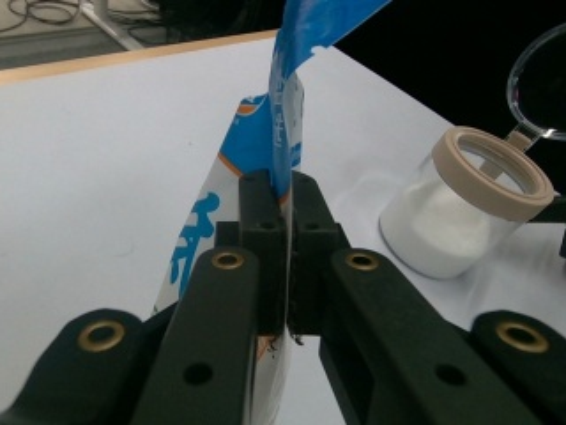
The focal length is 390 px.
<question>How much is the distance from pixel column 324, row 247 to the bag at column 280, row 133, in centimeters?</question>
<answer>~3.5 cm</answer>
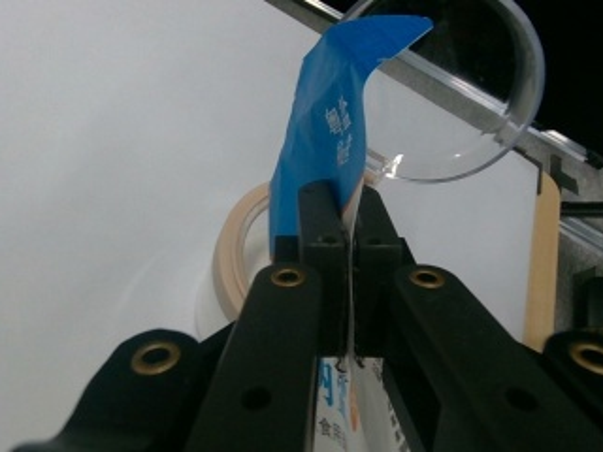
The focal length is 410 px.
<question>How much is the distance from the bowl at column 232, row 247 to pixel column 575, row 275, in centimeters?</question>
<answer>~142.7 cm</answer>
